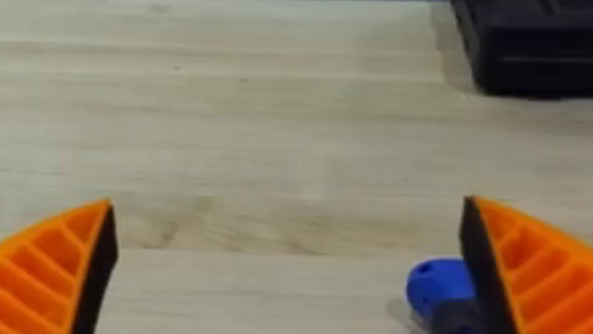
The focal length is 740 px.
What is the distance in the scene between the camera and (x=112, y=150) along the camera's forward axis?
475 millimetres

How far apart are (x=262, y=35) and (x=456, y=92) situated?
0.538ft

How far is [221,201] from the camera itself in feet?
1.43

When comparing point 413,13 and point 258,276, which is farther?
point 413,13

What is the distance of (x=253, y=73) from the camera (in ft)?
1.80

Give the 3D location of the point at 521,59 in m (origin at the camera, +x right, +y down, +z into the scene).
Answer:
(0.151, -0.072, 0.503)

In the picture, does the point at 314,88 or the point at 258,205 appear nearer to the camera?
the point at 258,205

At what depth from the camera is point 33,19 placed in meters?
0.62

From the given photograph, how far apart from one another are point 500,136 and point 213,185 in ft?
0.62

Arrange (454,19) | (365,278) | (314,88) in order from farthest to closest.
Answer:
(454,19) → (314,88) → (365,278)

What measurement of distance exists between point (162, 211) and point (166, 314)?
0.258 feet

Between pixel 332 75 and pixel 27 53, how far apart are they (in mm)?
238

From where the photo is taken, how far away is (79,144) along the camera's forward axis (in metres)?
0.48

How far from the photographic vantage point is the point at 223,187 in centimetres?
44.6

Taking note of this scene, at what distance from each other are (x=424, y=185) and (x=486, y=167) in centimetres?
4.5

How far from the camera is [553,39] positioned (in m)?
0.49

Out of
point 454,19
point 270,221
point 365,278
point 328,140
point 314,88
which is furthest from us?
point 454,19

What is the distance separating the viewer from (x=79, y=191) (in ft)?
1.46

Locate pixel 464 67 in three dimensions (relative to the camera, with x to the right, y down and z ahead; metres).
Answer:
(0.124, -0.074, 0.555)

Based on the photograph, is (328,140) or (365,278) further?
(328,140)

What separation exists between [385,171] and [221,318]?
149mm

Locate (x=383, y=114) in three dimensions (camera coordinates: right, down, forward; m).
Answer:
(0.059, -0.036, 0.507)

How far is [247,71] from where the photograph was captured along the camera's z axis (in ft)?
1.81
